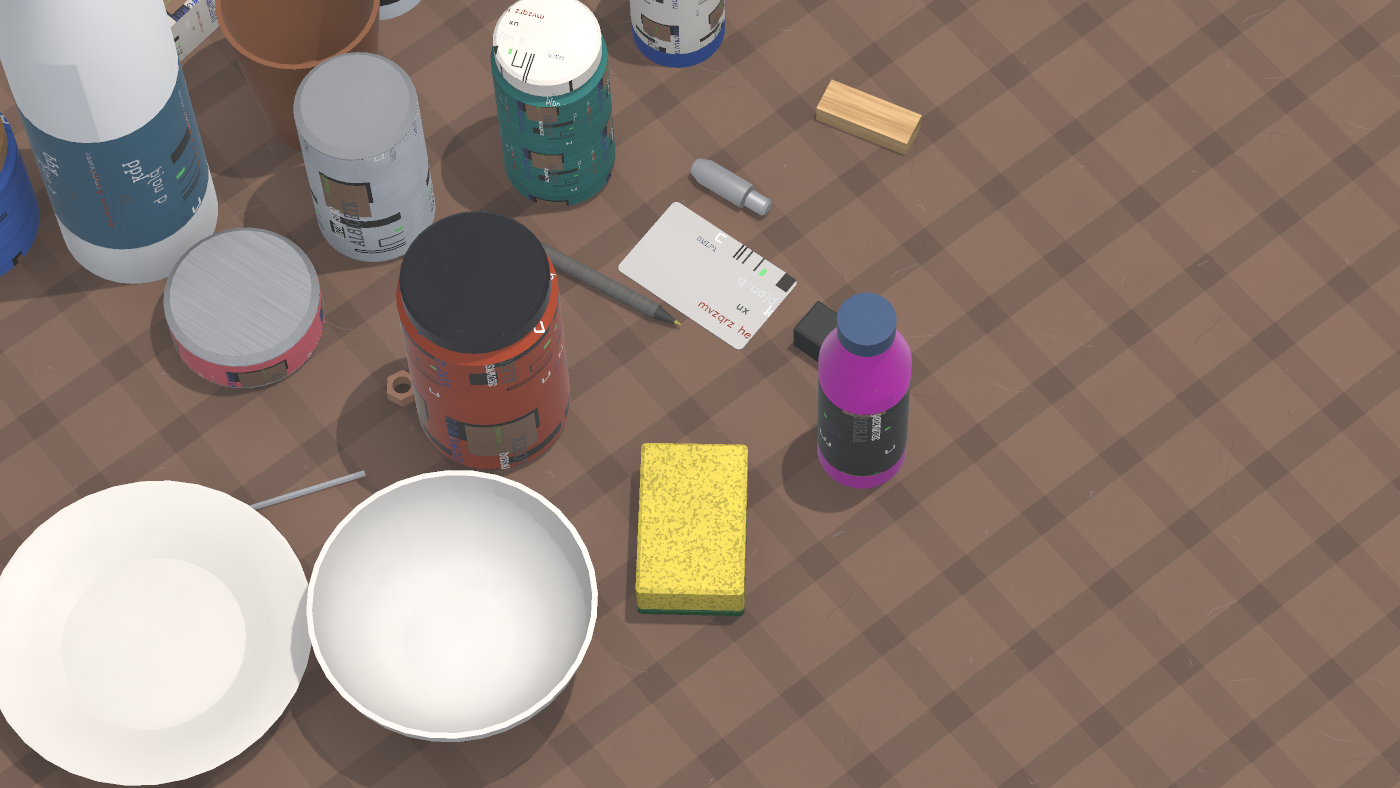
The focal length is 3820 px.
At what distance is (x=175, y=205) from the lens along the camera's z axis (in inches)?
81.22

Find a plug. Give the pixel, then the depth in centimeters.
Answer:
(729, 186), 211.9 centimeters

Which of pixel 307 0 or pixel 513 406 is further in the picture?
pixel 307 0

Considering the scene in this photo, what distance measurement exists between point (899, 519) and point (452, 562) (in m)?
0.239

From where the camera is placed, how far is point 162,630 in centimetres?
201.8

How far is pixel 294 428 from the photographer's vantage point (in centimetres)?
207.4

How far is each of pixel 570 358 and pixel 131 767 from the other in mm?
329

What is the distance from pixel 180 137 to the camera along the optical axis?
2.024 m

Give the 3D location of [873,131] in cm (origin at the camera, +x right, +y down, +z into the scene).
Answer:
(9.7, -14.7, 213.5)

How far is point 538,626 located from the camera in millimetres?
2012

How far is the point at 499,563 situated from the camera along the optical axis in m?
2.025

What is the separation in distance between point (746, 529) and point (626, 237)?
0.192 m

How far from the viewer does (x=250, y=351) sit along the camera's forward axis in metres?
2.056

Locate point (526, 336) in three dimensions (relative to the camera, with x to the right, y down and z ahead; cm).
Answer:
(-8.8, -2.9, 194.5)

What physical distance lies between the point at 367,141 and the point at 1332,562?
0.557 m

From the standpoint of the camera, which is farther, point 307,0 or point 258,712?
point 307,0

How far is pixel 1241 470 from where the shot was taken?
205.1 centimetres
